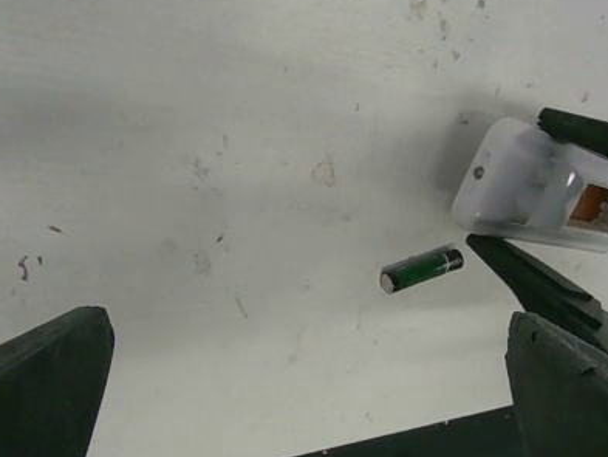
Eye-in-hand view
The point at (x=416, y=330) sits 34 cm from the camera.
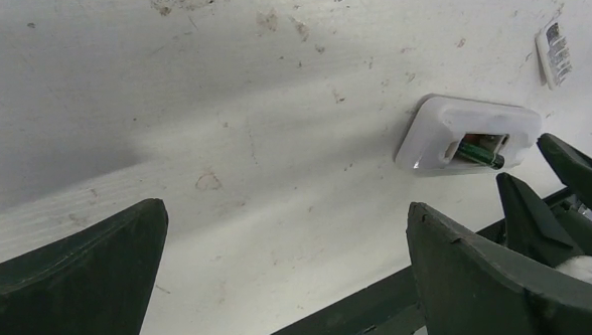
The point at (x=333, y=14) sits 18 cm from the camera.
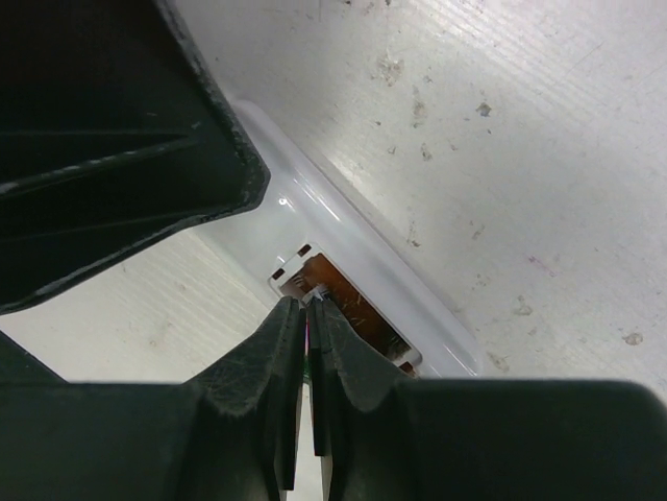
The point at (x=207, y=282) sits 19 cm from the camera.
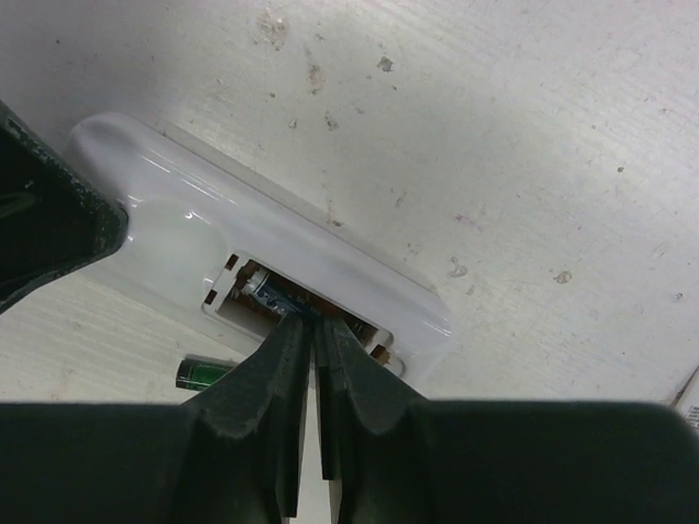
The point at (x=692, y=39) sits 14 cm from the camera.
